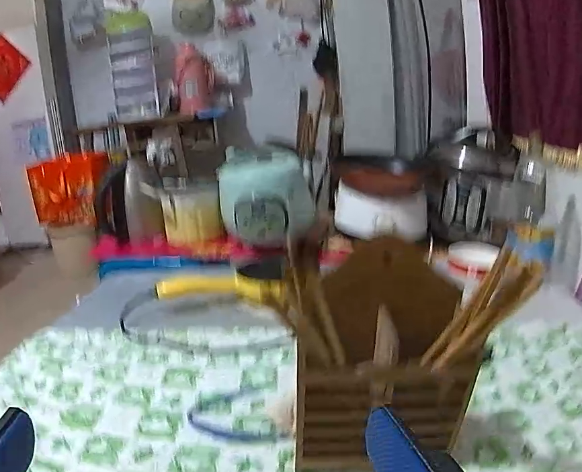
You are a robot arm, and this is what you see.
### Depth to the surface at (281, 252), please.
93.7 cm

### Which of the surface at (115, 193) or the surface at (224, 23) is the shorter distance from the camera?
the surface at (115, 193)

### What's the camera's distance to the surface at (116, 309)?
67.3 cm

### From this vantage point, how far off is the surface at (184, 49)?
192.9 cm

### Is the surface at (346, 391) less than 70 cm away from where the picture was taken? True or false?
true

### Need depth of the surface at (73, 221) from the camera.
182.9 cm

